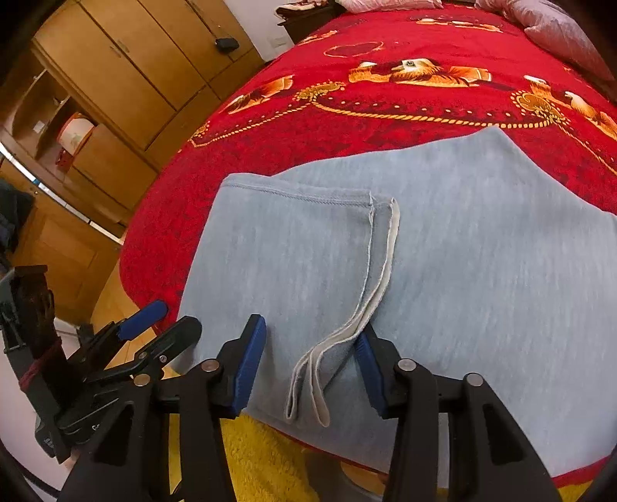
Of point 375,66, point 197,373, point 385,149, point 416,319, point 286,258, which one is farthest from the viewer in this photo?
point 375,66

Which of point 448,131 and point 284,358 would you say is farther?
point 448,131

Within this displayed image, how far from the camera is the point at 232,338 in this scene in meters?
0.141

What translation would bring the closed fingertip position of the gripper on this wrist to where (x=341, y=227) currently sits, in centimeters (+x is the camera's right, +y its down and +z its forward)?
(1.8, -5.5, 0.7)

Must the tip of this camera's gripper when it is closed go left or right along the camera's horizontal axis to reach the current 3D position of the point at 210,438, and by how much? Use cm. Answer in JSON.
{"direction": "left", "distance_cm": 2.7}

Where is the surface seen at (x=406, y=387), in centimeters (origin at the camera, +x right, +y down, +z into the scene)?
(3.3, 4.3, 6.7)

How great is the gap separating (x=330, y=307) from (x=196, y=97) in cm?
200.3

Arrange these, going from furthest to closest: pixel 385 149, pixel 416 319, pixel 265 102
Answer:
pixel 265 102 → pixel 385 149 → pixel 416 319

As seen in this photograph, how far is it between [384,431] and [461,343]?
0.059m

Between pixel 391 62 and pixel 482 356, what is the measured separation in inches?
15.02

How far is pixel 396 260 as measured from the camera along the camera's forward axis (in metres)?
0.125

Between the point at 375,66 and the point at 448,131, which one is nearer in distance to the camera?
the point at 448,131

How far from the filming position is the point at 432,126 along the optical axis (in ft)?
0.535

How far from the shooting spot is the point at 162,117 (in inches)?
48.05

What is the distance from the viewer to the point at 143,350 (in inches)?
4.49

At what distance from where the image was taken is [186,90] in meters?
1.288

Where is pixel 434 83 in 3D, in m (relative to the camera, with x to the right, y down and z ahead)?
(0.149, -0.208, 0.194)

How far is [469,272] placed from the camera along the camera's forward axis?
0.104m

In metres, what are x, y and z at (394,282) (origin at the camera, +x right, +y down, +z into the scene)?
(0.046, 0.013, 0.121)

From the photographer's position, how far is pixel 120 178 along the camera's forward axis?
46.48 inches

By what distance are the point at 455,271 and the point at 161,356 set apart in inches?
7.04

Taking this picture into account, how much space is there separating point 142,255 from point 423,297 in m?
0.338

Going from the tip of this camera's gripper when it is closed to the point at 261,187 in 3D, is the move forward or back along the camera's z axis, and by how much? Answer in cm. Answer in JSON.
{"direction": "forward", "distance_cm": 3.6}

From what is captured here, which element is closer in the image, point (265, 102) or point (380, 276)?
point (380, 276)

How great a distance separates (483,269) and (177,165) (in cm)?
46.5

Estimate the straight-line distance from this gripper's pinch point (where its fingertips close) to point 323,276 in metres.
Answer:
0.028

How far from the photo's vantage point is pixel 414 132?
0.548 feet
